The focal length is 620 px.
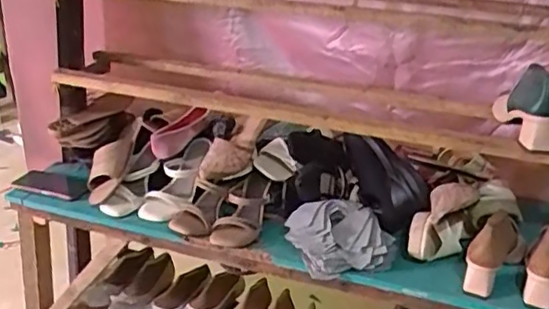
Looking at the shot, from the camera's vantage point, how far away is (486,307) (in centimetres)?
110.3

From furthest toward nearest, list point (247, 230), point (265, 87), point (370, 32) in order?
1. point (265, 87)
2. point (370, 32)
3. point (247, 230)

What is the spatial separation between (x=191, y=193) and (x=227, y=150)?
121 mm

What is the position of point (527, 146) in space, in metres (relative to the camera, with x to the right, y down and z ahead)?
(0.429, -0.013, 1.059)

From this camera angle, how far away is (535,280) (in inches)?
42.12

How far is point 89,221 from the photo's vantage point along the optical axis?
4.414 ft

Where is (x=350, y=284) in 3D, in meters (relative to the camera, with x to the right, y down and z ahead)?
(0.139, 0.240, 1.147)

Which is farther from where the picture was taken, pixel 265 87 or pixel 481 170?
pixel 265 87

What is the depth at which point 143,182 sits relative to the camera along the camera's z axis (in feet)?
4.459

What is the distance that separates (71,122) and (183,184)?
1.091 ft

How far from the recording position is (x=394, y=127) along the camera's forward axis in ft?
3.772

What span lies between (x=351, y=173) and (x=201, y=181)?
12.48 inches

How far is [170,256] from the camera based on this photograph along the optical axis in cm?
166.4

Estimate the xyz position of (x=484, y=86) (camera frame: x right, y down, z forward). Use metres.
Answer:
(0.475, -0.154, 1.413)

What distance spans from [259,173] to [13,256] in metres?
1.480

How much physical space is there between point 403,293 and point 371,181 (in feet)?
0.845

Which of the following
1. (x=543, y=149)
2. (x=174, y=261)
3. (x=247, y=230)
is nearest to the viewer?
(x=543, y=149)

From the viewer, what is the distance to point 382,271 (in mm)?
1165

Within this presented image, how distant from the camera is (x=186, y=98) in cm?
134.0

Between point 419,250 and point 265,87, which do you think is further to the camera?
point 265,87

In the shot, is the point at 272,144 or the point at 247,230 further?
the point at 272,144

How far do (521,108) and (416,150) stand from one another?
31.8cm

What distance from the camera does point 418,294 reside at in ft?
3.659
